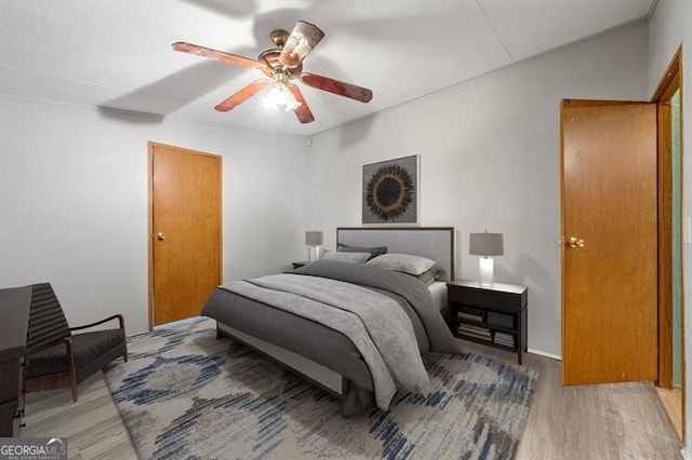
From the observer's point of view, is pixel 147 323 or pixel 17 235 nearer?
pixel 17 235

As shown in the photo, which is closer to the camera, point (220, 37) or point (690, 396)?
point (690, 396)

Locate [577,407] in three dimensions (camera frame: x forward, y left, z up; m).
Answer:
(2.00, -1.52, -1.16)

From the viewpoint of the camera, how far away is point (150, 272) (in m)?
3.70

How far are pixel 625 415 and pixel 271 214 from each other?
4327 millimetres

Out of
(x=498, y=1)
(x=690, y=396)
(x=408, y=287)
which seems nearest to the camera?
(x=690, y=396)

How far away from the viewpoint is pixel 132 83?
295 centimetres

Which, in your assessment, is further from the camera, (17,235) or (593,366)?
(17,235)

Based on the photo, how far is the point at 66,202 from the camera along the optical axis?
3.21 m

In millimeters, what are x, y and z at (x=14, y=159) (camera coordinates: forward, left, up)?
(2957, 3207, 685)

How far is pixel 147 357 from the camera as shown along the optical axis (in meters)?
2.86

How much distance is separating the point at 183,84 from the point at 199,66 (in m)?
0.45

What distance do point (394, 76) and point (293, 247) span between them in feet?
10.1

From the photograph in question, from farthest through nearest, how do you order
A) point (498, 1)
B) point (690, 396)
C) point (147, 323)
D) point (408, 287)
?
point (147, 323) → point (408, 287) → point (498, 1) → point (690, 396)

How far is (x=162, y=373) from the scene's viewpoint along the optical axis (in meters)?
2.55

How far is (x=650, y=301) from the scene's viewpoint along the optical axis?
2.17m

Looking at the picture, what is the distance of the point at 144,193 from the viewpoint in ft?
12.0

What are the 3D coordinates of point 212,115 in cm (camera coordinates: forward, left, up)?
(388, 170, 146)

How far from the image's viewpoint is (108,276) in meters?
3.45

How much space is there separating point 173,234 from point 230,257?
2.63 feet

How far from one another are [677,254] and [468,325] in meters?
1.57

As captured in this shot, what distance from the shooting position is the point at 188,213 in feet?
13.1

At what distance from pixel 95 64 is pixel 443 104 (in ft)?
10.9
